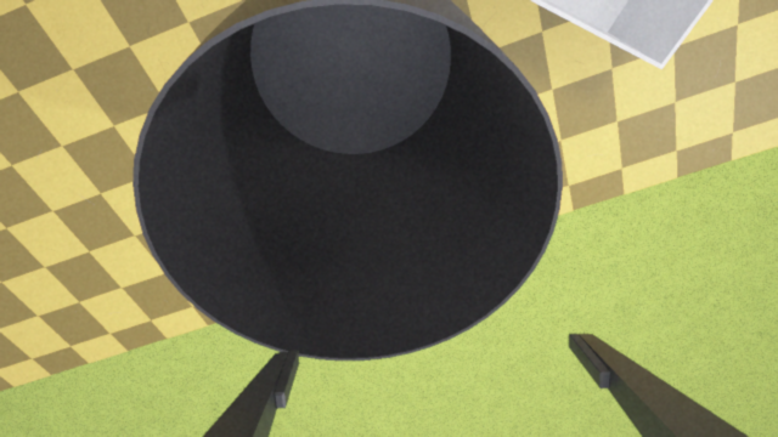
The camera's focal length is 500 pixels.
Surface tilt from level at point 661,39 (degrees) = 90
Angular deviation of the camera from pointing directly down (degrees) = 34
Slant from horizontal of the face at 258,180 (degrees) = 87
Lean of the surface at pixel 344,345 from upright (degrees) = 0
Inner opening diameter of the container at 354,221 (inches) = 5
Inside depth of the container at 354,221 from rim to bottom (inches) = 6
